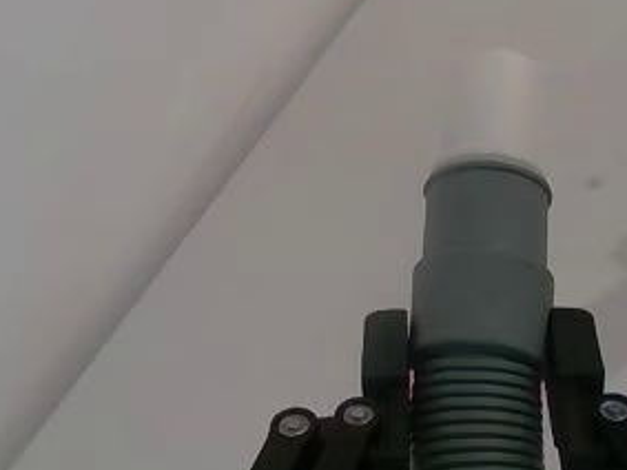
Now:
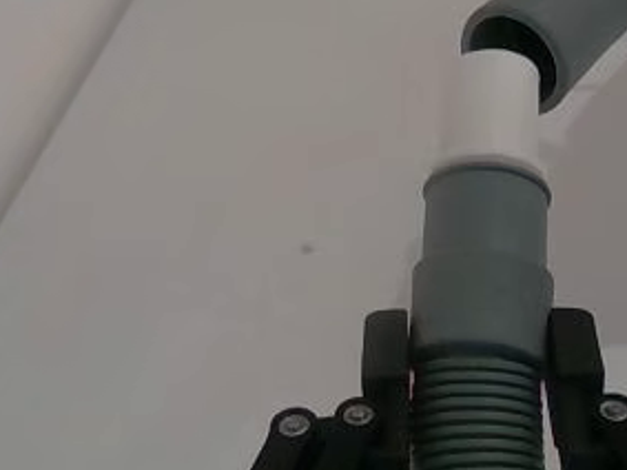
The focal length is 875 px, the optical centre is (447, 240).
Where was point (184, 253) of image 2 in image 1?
hidden
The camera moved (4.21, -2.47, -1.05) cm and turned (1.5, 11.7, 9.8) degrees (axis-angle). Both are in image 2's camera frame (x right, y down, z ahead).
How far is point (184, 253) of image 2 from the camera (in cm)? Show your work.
Same point in image 1: hidden, so can't triangulate
Depth: about 35.6 cm
